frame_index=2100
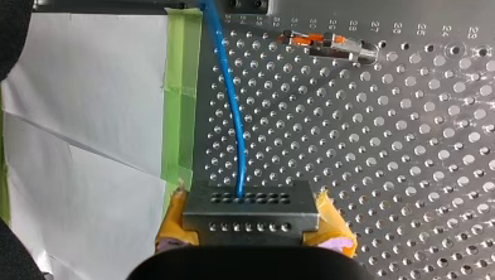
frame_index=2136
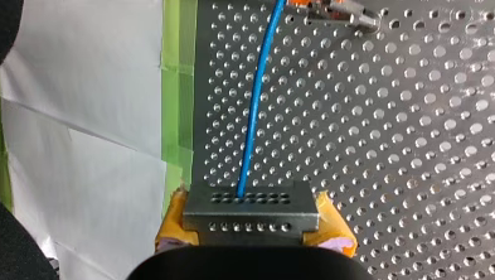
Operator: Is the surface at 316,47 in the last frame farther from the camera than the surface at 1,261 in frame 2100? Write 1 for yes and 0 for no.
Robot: 0
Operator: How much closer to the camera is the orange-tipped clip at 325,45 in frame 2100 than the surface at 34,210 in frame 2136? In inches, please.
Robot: 19.4 inches.
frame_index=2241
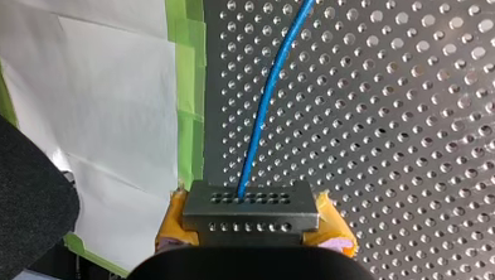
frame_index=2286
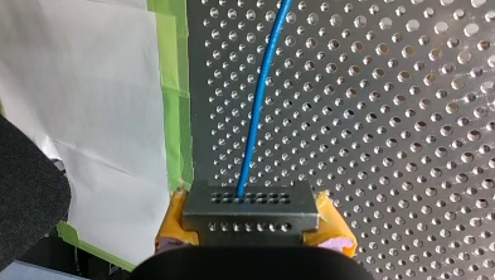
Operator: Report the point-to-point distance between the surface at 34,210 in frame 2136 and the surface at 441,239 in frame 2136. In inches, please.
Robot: 26.8 inches.
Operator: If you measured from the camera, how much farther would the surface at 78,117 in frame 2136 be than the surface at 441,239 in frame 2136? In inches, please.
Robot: 9.1 inches.
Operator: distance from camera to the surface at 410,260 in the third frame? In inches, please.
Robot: 15.5 inches.
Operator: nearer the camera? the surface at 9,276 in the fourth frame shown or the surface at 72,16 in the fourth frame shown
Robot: The surface at 72,16 in the fourth frame shown.
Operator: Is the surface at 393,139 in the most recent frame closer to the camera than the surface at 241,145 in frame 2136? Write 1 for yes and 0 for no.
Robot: 1
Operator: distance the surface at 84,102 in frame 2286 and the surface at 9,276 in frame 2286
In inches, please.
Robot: 14.3 inches.
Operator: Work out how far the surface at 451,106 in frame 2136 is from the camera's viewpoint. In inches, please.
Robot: 13.0 inches.
